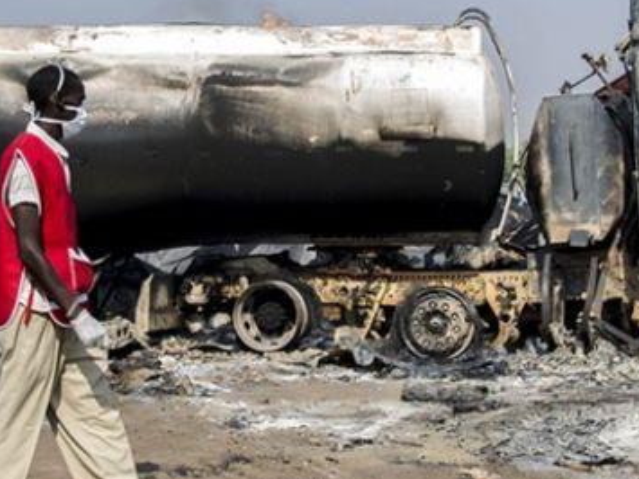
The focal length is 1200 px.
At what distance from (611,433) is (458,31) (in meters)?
4.54

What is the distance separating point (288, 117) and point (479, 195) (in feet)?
5.38

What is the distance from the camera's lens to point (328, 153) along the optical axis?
372 inches

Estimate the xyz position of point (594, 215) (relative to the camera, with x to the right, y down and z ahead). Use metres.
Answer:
(2.26, -0.20, 9.91)

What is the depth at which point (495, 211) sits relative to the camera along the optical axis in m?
10.1

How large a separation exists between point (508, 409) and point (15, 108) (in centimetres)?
471

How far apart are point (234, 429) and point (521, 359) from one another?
11.3 feet

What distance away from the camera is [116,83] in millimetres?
9574

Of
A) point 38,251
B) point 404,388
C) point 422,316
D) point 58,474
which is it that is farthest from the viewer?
point 422,316

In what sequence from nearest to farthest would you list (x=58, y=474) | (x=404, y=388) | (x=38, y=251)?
(x=38, y=251) < (x=58, y=474) < (x=404, y=388)

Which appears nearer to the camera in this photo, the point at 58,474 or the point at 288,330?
the point at 58,474

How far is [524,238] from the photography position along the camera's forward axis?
1079 centimetres

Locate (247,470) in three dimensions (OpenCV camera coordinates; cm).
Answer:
(-33, 107, 557)

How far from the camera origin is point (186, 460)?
19.1 ft

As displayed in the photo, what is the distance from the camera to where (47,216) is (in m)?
4.01

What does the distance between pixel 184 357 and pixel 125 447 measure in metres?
5.76

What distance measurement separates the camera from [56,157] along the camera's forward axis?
4.11 meters

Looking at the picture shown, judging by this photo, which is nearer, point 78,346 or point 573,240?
point 78,346

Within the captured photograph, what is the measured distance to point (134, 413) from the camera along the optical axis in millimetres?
7275

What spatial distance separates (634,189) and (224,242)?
11.1 ft

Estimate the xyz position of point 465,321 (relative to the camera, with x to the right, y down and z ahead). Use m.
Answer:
(1.17, 0.65, 9.63)

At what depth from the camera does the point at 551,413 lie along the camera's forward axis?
6.90 meters
